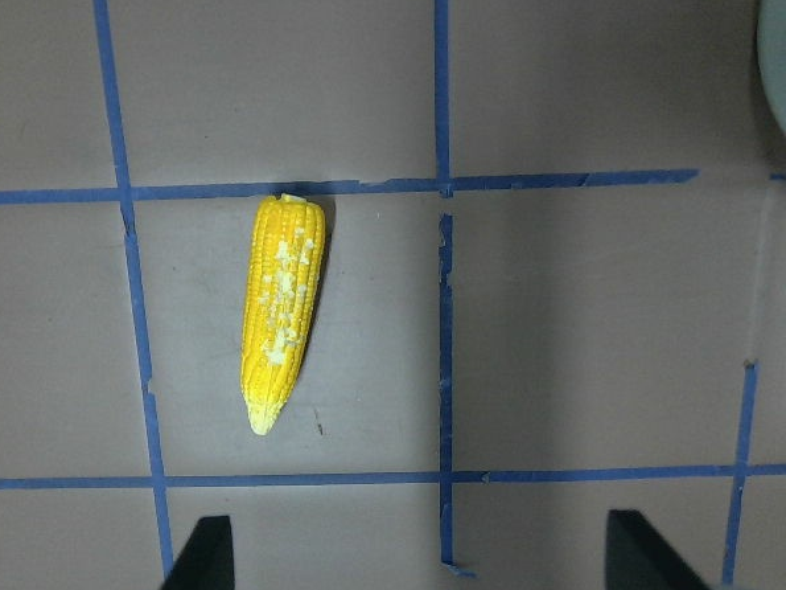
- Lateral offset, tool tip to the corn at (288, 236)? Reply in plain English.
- The left/right displacement of the corn at (288, 236) relative to the tool tip is 6.6cm left.
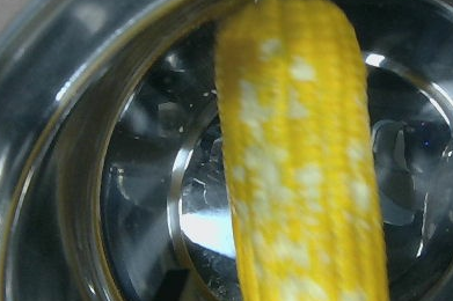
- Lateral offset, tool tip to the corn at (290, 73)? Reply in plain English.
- The left/right displacement of the corn at (290, 73) relative to the tool tip is 1.1cm left.
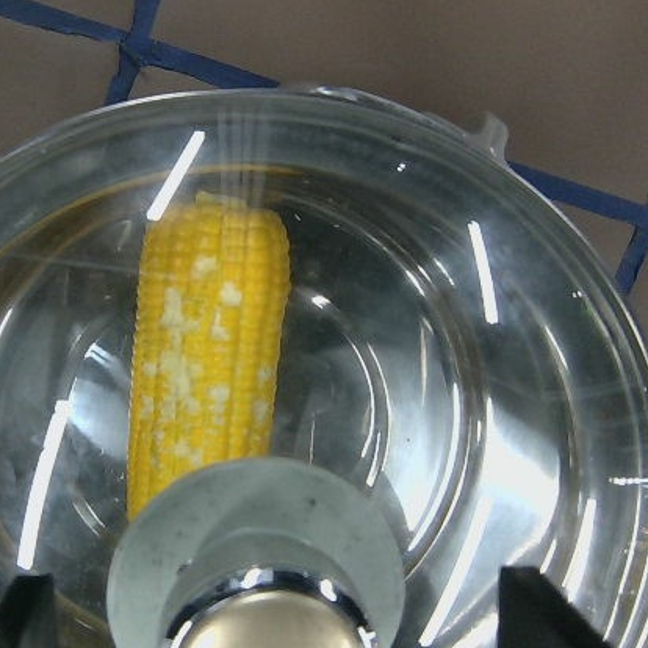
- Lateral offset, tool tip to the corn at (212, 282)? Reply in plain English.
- The left/right displacement of the corn at (212, 282) relative to the tool tip is 1.4cm left.
